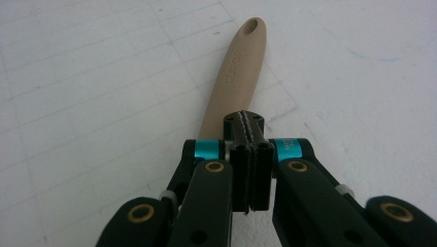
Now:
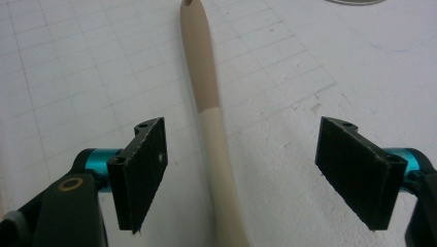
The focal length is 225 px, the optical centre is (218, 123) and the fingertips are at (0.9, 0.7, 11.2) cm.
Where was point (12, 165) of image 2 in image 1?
out of view
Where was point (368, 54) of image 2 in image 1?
[345, 64]
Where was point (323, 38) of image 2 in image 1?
[286, 43]
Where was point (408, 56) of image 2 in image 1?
[398, 66]
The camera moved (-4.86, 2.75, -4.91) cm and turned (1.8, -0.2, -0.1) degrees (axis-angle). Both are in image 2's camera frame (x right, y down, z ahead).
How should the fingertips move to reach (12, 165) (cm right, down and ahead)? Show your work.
Match in image 1: out of view, so can't triangulate
Estimated depth ≈ 13.7 cm
Right of the camera ≈ -12.7 cm
Down from the camera ≈ 2.6 cm
From the fingertips = (right, down, depth) - fingertips = (-12.7, 2.6, 13.7) - (0.9, 0.7, 11.2) = (-13.6, 1.9, 2.5) cm
Between the fingers? no
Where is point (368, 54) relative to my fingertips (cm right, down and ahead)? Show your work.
Match in image 1: (345, 64)
Lens distortion: small
Corrected for the turn = (345, 64) rotated by (-1.8, 0.2, 0.1) degrees = (345, 72)
Disparity in x = 345 - 368 = -23 px
Pixels from centre = 345 - 218 = 127 px
Depth = (focal length * move right - pixels from centre * move ahead) / disparity = (225 * (-4.86) - 127 * (-4.91)) / (-23) = (-1093.5 - (-623.57)) / (-23) = -469.93 / (-23) = 20.4 cm
Right of the camera ≈ 13.8 cm
Down from the camera ≈ -6.3 cm
From the fingertips = (right, down, depth) - fingertips = (13.8, -6.3, 20.4) - (0.9, 0.7, 11.2) = (12.9, -7.0, 9.2) cm
Between the fingers? no
